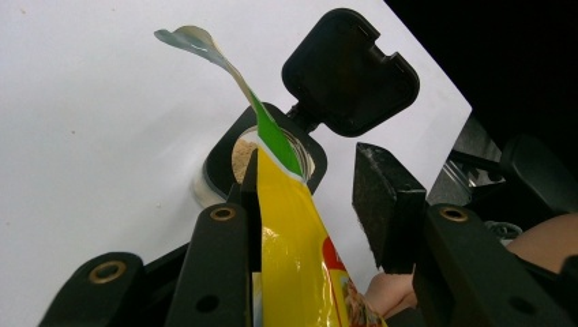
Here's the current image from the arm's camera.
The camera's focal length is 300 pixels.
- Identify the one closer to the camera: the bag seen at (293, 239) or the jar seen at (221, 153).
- the bag
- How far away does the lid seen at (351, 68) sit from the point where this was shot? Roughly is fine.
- Approximately 18 cm.
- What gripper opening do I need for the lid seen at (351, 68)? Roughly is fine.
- It measures about 7 cm.
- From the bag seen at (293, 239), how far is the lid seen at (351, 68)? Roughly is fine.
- It comes to 13 cm.
